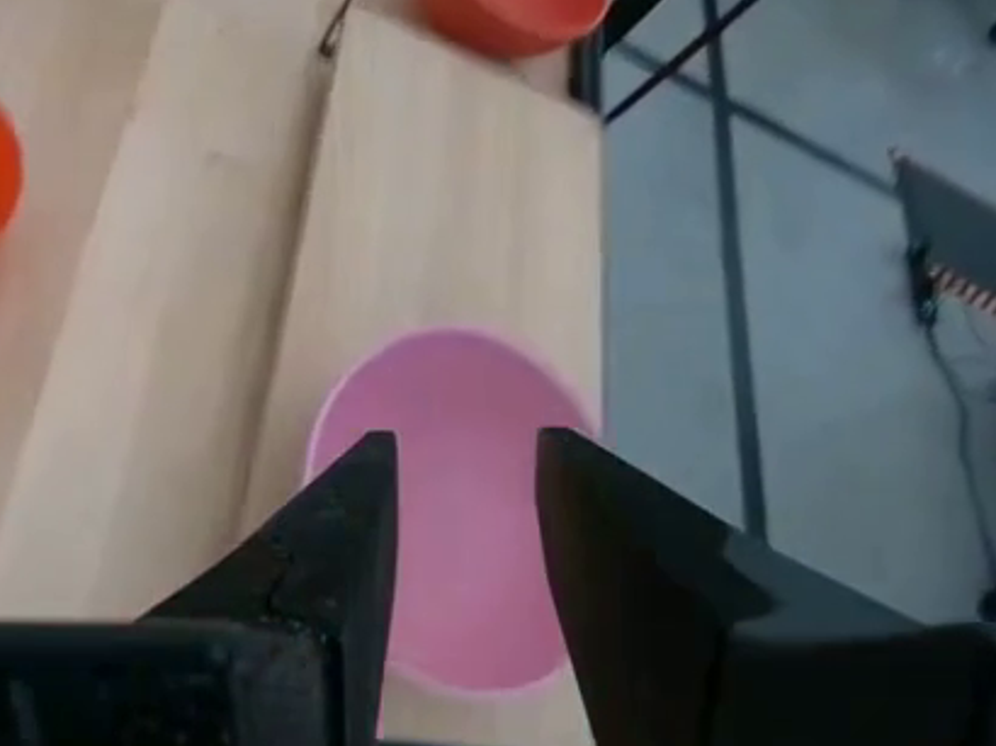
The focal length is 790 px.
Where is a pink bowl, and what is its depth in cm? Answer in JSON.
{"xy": [455, 409], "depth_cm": 36.5}
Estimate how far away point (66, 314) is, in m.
0.386
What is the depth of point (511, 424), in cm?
36.6
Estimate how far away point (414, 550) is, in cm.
35.5
